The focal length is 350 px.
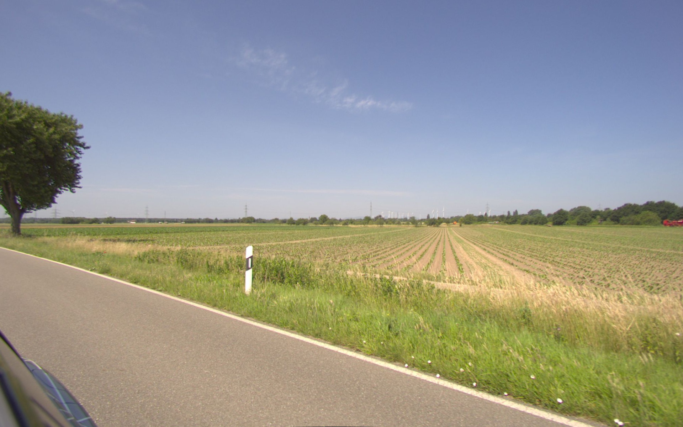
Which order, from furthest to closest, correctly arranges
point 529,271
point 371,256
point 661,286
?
point 371,256 > point 529,271 > point 661,286

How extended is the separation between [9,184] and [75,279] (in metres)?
29.0

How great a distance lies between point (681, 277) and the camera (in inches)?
670

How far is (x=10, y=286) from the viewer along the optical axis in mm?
8214

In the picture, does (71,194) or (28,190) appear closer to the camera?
(28,190)

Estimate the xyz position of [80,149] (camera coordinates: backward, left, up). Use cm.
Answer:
(-3497, 2524, 599)

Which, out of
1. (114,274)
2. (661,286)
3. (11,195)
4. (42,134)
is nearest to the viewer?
(114,274)

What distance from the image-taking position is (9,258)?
14758 millimetres

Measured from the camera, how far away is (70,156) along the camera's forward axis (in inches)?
1343

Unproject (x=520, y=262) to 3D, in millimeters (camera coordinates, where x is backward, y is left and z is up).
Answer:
(-23148, -12024, -3175)

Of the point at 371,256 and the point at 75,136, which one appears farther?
the point at 75,136

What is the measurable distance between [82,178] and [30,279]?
93.7 ft

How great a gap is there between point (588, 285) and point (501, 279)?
2801mm

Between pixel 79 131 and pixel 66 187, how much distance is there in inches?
265

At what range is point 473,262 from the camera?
2315 cm

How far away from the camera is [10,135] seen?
88.5 ft

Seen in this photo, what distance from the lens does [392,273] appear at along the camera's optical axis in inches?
546

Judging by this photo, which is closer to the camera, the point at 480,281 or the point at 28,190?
the point at 480,281

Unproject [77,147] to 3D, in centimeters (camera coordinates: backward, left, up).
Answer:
(-3486, 2544, 616)

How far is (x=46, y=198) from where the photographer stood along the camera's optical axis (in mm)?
29581

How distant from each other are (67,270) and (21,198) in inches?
1062

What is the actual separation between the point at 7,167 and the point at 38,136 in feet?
10.0

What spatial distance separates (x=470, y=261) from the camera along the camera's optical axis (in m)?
24.4
